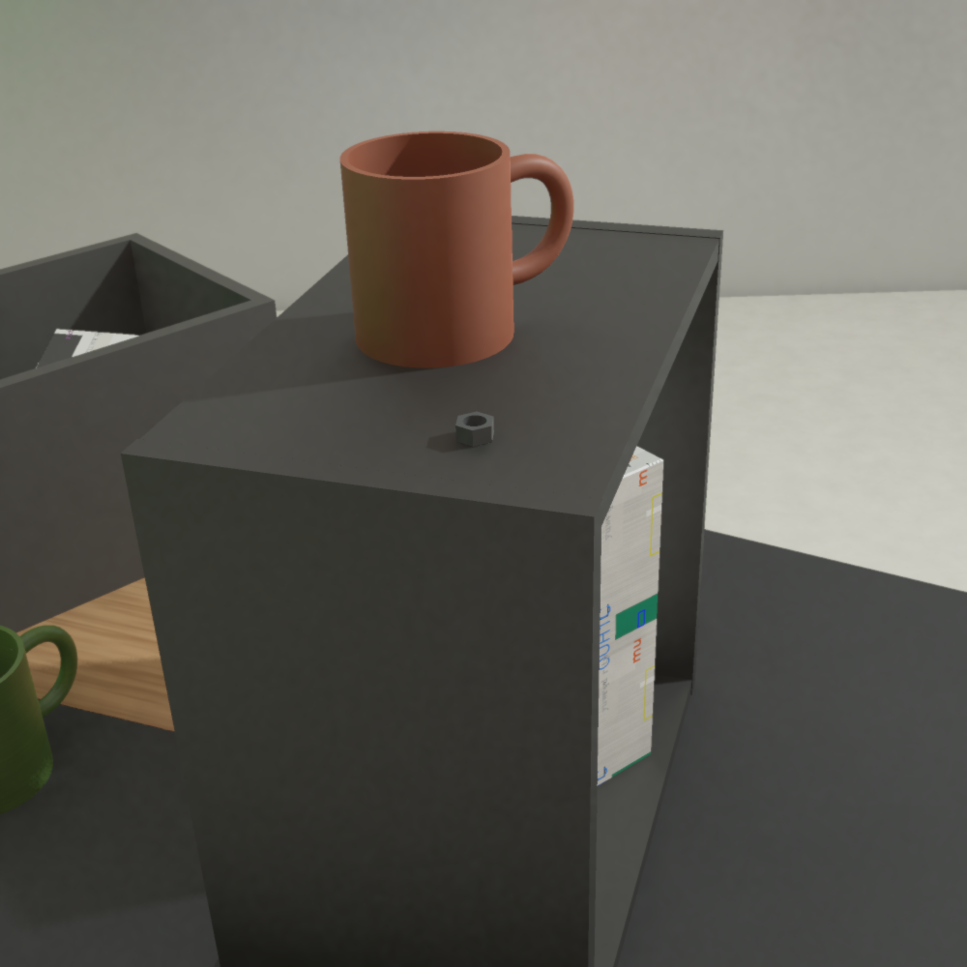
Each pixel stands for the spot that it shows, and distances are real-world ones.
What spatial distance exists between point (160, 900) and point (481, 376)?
33.3cm

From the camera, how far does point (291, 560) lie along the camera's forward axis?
0.465 metres

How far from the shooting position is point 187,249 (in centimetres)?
367.7

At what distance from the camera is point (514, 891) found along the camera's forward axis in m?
0.515

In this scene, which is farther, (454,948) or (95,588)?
(95,588)

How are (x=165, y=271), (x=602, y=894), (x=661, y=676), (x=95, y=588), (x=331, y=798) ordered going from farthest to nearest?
1. (x=165, y=271)
2. (x=95, y=588)
3. (x=661, y=676)
4. (x=602, y=894)
5. (x=331, y=798)

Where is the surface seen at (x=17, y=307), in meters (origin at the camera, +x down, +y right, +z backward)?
(-0.132, -0.349, -0.977)

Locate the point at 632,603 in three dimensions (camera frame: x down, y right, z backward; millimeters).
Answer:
(61, 75, -658)

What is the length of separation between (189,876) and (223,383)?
0.959ft

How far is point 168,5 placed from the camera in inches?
131.85

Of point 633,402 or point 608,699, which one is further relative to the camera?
point 608,699

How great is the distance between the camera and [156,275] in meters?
1.004

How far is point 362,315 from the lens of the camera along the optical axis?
525 millimetres

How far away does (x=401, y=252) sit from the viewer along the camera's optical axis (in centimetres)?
49.8

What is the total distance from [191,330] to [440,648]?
46.5cm

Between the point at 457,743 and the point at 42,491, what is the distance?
452 millimetres

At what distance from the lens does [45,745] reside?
735mm
